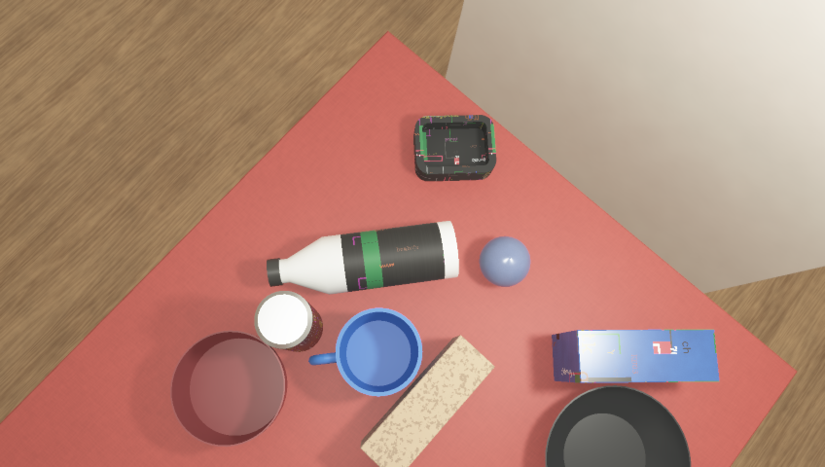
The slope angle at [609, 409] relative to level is 47 degrees.
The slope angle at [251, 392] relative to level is 0 degrees.
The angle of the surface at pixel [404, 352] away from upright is 90 degrees.
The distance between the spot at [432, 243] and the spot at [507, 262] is 0.083 m.
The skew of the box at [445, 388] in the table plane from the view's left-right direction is 47 degrees.
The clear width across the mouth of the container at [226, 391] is 0.111 m.
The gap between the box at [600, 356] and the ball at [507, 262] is 0.069 m.
